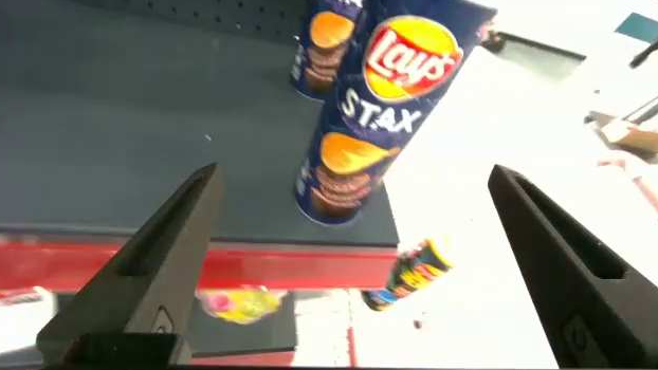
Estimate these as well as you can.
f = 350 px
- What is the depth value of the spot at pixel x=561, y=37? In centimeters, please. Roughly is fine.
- 345 centimeters
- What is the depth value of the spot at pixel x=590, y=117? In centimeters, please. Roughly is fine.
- 264 centimeters
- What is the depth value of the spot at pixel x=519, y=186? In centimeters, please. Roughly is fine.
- 11 centimeters
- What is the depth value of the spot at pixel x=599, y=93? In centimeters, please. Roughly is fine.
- 310 centimeters
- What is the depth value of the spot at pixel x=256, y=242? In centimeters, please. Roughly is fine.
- 26 centimeters
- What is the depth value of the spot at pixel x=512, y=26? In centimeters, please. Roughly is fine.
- 324 centimeters
